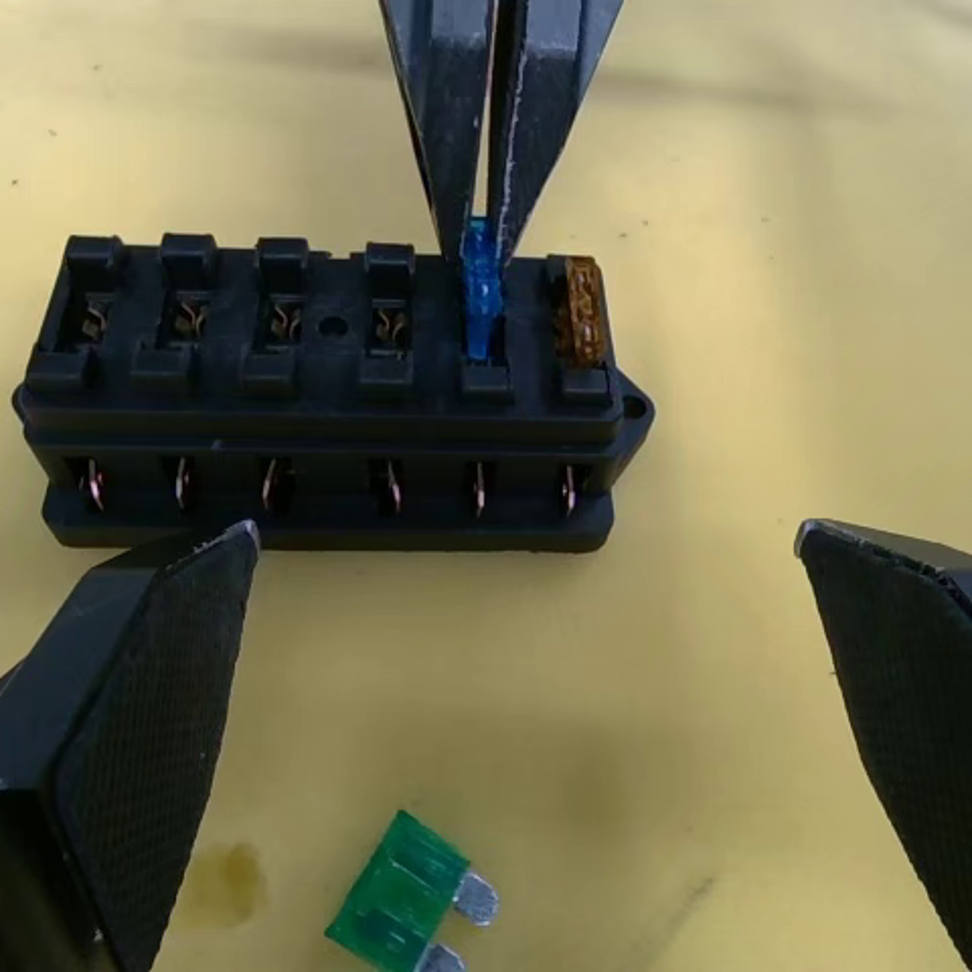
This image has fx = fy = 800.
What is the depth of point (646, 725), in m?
0.128
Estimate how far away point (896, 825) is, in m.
0.081
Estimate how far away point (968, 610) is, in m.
0.070
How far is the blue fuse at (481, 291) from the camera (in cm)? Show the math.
Actual span ≈ 2.2 cm
Edge pixels: (478, 217), (485, 361)
Span in the image = √((485 − 478)² + (361 − 217)²) = 144 px
Distance from the camera = focal length × actual span ÷ span in the image = 800 × 2.2 ÷ 144 = 12.2 cm
